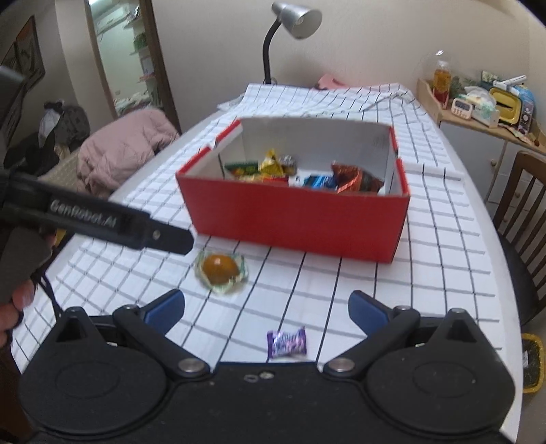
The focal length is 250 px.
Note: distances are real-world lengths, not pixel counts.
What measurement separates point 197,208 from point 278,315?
6.85 inches

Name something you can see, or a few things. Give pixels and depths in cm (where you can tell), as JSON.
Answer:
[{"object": "red cardboard box", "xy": [293, 218], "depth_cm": 28.7}, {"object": "desk lamp", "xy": [293, 20], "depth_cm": 60.0}, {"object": "clear wrapper", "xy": [220, 268]}, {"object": "pink jacket", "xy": [119, 150], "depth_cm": 94.8}, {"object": "small purple candy", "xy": [285, 342], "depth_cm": 23.4}]

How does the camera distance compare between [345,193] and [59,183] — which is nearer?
[345,193]

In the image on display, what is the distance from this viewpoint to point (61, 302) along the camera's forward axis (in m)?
0.299

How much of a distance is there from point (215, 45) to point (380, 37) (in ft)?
2.466

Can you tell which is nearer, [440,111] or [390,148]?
[390,148]

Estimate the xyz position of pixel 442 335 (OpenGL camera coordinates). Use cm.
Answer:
(5.6, -3.3, -6.3)

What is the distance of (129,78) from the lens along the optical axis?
2889 millimetres

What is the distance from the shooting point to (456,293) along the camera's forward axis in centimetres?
24.4

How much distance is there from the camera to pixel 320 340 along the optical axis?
0.239 m

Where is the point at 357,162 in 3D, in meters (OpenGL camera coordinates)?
(0.159, 0.126, -0.425)

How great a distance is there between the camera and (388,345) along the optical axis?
0.212ft

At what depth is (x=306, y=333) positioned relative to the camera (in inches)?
9.72

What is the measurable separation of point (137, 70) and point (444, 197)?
3925 mm

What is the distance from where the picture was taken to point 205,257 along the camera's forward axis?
0.313 metres

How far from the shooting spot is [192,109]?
49.33 inches

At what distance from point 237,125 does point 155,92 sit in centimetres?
311.9

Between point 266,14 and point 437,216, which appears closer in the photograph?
point 437,216
